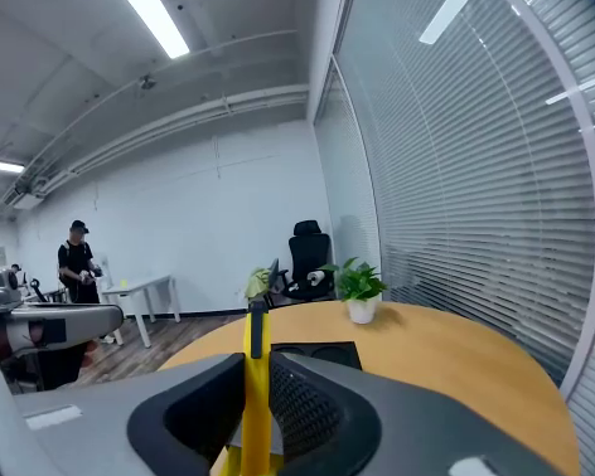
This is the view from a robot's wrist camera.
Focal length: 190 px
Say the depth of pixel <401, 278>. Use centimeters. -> 100.1
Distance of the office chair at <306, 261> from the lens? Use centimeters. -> 231.3
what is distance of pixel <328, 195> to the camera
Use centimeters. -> 227.8
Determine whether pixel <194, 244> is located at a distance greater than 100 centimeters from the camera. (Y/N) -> Y.
